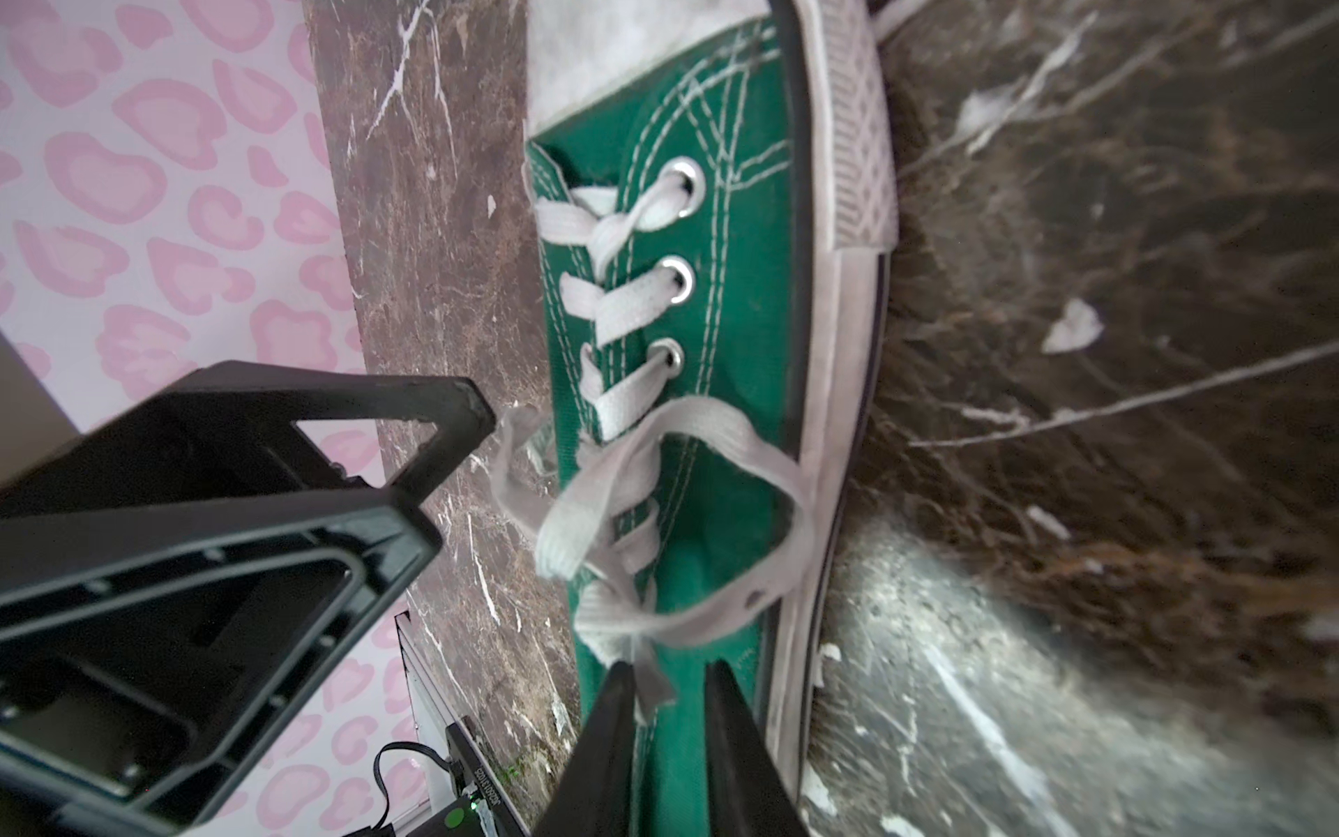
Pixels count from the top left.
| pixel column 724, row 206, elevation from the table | 3 cm |
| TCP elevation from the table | 5 cm |
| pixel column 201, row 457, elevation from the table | 12 cm |
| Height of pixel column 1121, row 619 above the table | 0 cm |
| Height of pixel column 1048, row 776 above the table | 0 cm |
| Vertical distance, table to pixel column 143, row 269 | 15 cm |
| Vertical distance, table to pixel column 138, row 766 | 13 cm |
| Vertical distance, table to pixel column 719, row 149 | 3 cm |
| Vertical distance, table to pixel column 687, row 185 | 3 cm |
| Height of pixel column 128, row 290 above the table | 17 cm |
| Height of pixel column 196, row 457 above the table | 12 cm |
